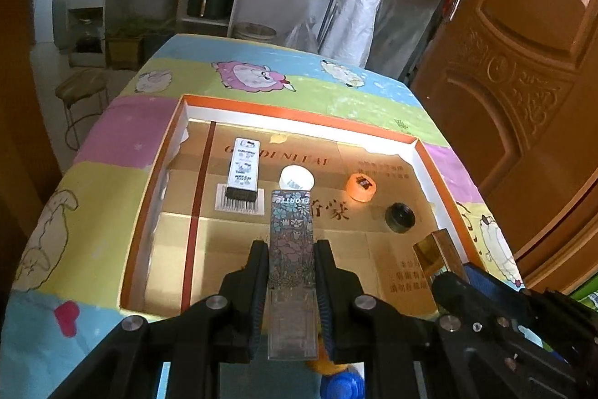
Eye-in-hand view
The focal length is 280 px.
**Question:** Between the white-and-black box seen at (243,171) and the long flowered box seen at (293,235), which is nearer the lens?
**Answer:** The long flowered box is nearer the lens.

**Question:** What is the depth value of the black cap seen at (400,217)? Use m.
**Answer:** Depth: 0.255 m.

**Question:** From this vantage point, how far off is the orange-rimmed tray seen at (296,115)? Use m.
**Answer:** That's 0.308 m.

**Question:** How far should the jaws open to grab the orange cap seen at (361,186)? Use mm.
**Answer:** 30 mm, roughly.

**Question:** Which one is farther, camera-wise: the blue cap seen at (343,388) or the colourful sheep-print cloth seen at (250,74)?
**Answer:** The colourful sheep-print cloth is more distant.

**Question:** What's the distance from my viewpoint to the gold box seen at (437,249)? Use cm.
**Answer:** Looks like 13.8 cm.

